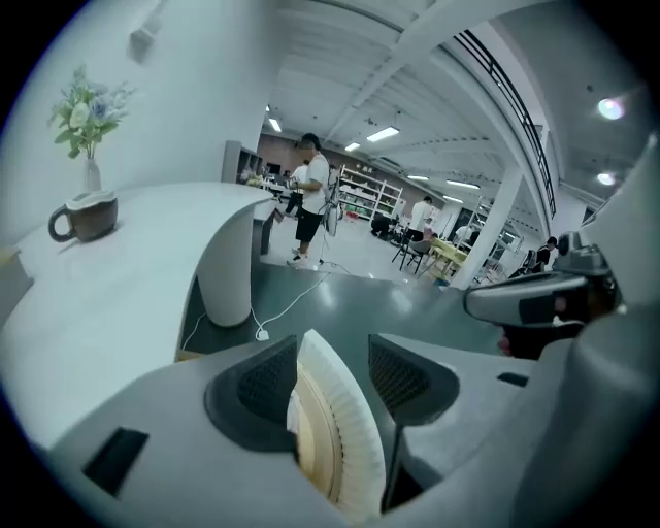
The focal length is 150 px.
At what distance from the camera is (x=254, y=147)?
1.58 meters

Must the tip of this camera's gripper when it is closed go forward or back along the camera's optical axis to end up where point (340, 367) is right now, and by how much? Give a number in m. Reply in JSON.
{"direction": "forward", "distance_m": 0.059}

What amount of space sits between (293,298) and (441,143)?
4108 millimetres

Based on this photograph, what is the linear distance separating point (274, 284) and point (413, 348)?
132.2 cm

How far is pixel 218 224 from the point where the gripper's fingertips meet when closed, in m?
0.29

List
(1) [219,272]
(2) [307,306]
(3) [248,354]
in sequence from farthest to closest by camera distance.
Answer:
(2) [307,306] > (1) [219,272] > (3) [248,354]

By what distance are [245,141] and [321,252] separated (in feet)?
6.17

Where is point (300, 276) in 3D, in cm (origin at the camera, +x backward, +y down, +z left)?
(-146.5, 14.8, 30.8)

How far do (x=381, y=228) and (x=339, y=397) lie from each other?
15.417ft

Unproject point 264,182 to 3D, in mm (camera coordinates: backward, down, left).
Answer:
(-3367, -1934, 1658)

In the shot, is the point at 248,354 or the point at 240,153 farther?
the point at 240,153

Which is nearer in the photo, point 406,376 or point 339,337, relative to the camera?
point 406,376

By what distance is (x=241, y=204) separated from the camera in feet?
1.30

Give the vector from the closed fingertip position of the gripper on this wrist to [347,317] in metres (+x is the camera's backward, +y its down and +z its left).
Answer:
(-1.068, 0.384, -0.103)

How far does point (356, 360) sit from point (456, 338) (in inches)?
46.46

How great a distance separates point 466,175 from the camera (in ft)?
11.11

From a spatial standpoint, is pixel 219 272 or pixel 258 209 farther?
pixel 258 209

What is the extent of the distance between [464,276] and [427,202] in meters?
2.03

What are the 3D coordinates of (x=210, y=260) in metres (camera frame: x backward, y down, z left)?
(-0.571, -0.004, 0.525)

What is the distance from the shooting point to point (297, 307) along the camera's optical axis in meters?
1.11

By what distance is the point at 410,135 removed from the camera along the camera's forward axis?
2.78 meters

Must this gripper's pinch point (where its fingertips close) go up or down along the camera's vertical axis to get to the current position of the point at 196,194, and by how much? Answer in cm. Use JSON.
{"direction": "up", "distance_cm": 26.9}

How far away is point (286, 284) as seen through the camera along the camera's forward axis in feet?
4.29

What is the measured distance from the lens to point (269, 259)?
197.7 centimetres

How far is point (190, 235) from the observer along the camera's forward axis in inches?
7.56

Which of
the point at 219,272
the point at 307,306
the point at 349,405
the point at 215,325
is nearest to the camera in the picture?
the point at 349,405

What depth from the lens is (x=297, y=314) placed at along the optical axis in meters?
1.06
